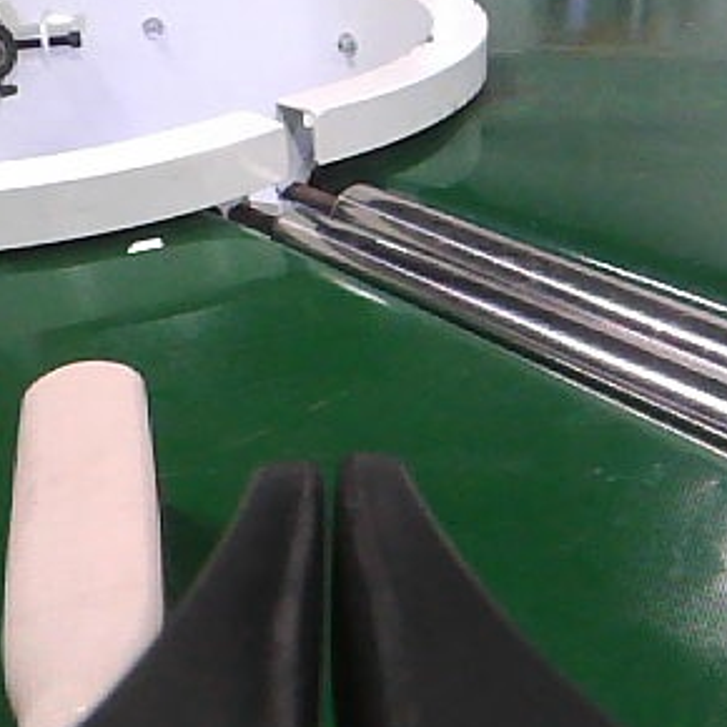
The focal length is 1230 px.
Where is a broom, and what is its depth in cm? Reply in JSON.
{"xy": [81, 530], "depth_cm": 30.9}
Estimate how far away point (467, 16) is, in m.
0.879
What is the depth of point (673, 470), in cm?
42.3
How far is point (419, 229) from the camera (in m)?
0.630
